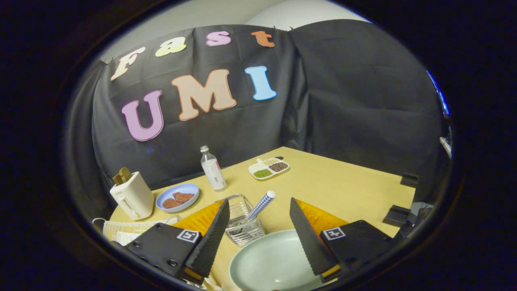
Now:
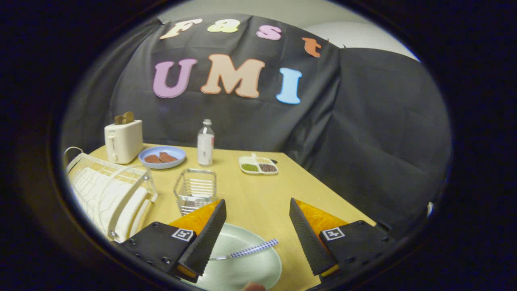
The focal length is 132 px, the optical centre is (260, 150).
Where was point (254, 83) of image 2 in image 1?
[227, 92]
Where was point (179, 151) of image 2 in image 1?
[190, 185]
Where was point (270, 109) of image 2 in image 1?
[252, 111]
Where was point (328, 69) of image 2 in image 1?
[288, 54]
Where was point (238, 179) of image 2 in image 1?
[259, 188]
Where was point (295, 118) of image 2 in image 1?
[279, 109]
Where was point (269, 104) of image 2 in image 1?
[250, 107]
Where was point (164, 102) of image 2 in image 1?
[150, 144]
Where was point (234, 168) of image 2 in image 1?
[249, 180]
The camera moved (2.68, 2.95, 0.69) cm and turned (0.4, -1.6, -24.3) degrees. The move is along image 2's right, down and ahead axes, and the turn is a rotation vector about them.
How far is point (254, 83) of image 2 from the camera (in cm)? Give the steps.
Same point in image 1: (227, 92)
Lens distortion: too large to triangulate
Depth by eye: about 71.7 cm
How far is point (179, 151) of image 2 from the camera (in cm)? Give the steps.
Same point in image 1: (190, 185)
Lens distortion: too large to triangulate
Depth by eye: about 53.4 cm
